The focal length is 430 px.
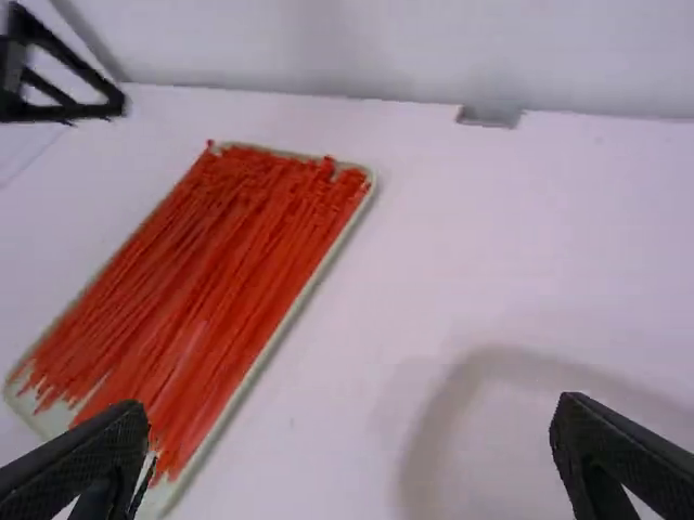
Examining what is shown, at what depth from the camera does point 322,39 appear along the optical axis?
524 mm

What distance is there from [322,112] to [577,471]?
0.530 m

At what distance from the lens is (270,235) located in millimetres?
425

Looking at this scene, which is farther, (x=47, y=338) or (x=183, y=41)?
(x=183, y=41)

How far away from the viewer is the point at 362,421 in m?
0.305

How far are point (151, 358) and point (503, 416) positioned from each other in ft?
0.996

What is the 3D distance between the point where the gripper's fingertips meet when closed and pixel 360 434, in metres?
0.223

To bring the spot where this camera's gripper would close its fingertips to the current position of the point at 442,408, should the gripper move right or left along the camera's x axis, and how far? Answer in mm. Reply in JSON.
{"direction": "right", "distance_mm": 64}

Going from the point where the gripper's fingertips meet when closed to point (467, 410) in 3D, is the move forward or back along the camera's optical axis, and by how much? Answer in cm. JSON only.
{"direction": "forward", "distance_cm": 19.1}

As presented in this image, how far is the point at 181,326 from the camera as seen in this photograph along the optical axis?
15.61 inches

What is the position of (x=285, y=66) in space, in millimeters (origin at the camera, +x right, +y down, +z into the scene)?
(-88, -279, 594)

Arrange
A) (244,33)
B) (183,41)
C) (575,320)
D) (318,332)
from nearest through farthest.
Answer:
(575,320) → (318,332) → (244,33) → (183,41)

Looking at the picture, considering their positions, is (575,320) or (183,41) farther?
(183,41)

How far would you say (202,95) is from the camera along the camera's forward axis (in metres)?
0.683

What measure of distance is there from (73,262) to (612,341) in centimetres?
57.5

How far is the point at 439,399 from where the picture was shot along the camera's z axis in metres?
0.297

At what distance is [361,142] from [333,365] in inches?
10.60

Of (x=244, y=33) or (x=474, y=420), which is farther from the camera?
(x=244, y=33)

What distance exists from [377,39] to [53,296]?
1.584ft

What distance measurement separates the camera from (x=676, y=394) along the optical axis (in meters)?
0.255

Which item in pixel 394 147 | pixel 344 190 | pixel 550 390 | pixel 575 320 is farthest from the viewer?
pixel 394 147

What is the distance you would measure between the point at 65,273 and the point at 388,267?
0.407 m

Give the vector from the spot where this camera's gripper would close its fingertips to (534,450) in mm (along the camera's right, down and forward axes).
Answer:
(113, 79, 165)

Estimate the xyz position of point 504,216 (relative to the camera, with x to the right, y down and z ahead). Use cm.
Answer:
(13.6, -4.3, 37.0)

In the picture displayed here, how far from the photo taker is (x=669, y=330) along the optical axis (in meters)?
0.276

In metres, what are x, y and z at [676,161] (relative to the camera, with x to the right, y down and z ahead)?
(0.271, -0.085, 0.348)

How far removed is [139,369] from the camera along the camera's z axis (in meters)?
0.385
